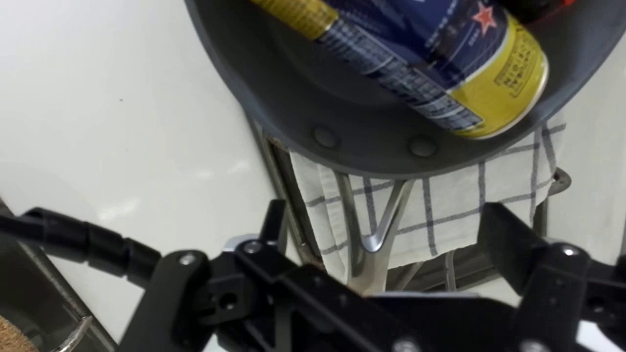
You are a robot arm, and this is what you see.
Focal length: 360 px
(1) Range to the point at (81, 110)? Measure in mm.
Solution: around 219 mm
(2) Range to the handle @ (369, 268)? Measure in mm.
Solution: around 188 mm
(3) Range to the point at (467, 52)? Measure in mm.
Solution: around 141 mm
